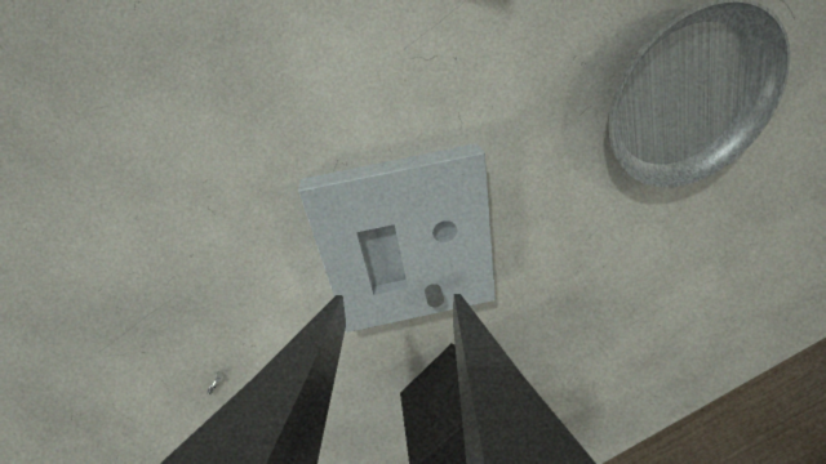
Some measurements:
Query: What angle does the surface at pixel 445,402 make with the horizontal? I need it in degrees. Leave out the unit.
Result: 90
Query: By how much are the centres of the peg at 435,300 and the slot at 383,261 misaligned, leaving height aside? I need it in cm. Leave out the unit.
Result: 3.3
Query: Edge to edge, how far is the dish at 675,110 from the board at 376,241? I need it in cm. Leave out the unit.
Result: 5.8
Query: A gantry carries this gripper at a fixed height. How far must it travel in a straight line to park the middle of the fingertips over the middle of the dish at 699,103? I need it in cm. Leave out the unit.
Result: 15.5
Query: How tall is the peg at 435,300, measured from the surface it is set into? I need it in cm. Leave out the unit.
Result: 0.8
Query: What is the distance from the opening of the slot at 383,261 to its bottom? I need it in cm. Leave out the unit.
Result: 0.7
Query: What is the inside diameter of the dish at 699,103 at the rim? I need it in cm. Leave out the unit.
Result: 8.0
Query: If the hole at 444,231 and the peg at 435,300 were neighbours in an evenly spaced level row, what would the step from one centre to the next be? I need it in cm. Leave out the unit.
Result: 3.6
